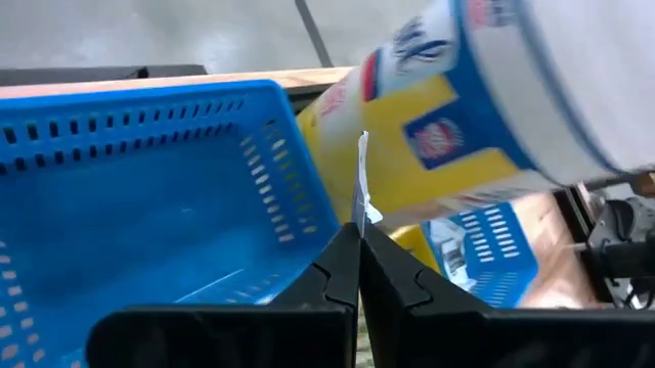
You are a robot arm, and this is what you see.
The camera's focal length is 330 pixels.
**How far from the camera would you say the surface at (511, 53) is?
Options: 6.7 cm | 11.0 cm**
11.0 cm

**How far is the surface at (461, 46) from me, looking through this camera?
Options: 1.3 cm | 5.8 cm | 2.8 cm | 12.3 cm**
12.3 cm

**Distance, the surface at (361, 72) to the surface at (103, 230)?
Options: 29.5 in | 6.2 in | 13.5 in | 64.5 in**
6.2 in

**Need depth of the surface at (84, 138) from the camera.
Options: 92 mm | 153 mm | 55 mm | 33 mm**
153 mm

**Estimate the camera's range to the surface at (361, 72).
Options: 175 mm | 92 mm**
175 mm

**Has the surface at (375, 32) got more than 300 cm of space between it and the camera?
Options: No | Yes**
No

